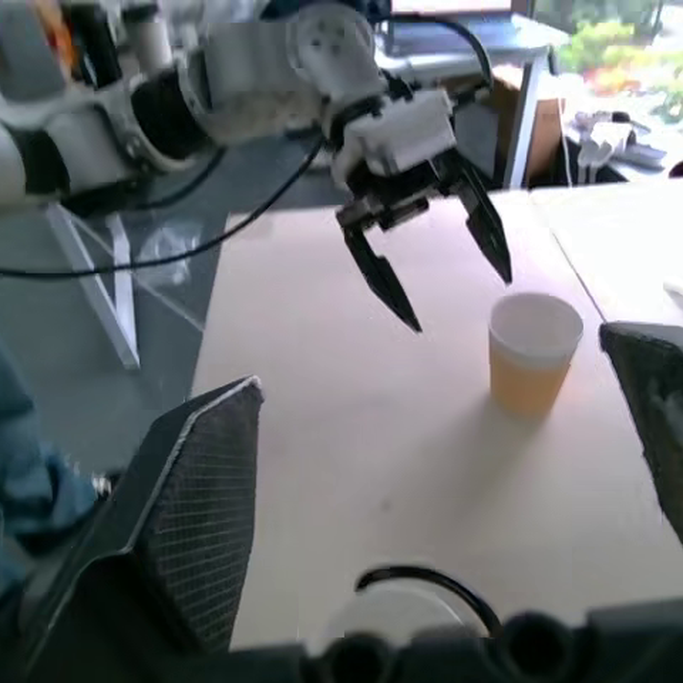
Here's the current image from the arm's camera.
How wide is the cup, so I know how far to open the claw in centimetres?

6.5 cm.

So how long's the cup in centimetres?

9.8 cm.

